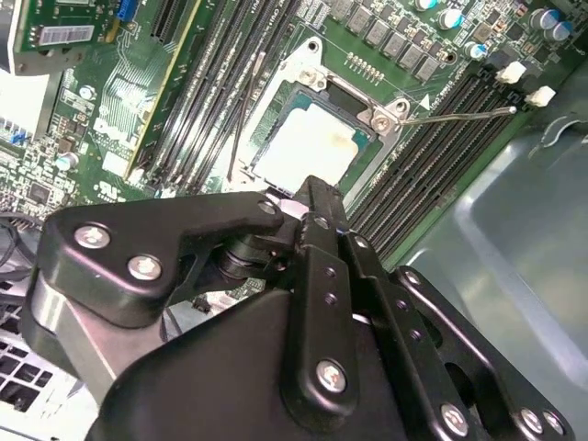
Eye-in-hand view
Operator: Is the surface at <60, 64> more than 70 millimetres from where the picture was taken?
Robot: Yes
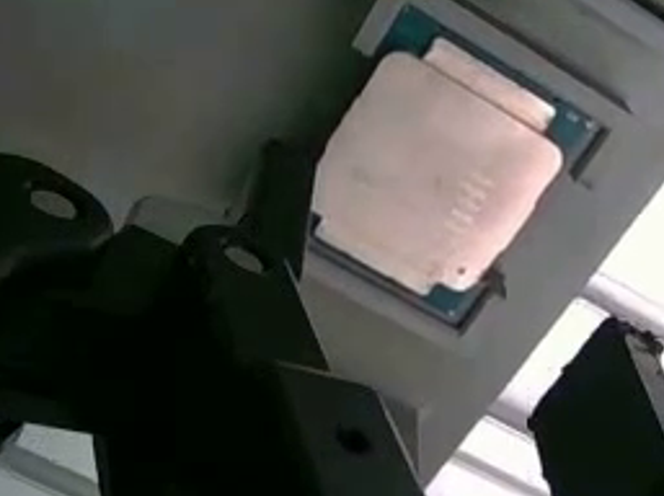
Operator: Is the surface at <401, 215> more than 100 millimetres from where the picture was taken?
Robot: Yes
